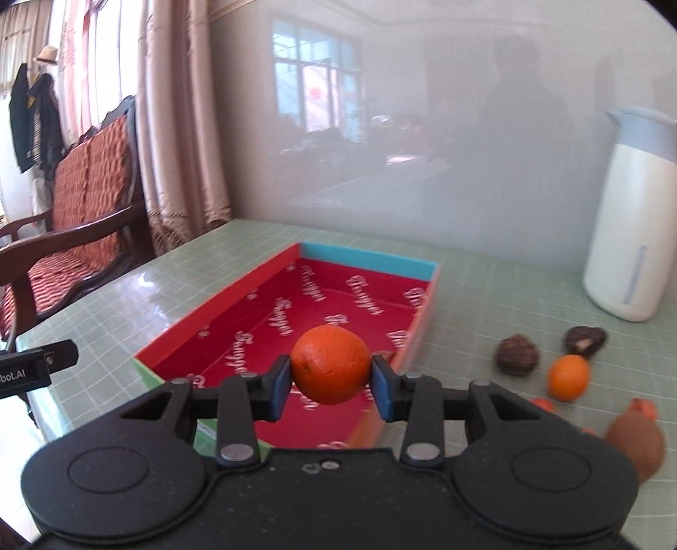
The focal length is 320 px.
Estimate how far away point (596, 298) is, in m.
0.288
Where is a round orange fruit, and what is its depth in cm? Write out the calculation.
Location: (330, 358)
Edge pixels: (291, 364), (370, 364)
Size in pixels = 370 - 291 = 79 px
Real size ≈ 3.1 cm
Depth = focal length · real size / size in pixels = 320 · 3.1 / 79 = 12.6 cm
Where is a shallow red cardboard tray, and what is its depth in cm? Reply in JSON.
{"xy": [375, 295], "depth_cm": 33.6}
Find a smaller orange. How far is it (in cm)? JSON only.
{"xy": [570, 373], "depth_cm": 18.2}
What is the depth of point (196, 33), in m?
0.451
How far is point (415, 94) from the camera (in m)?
0.403
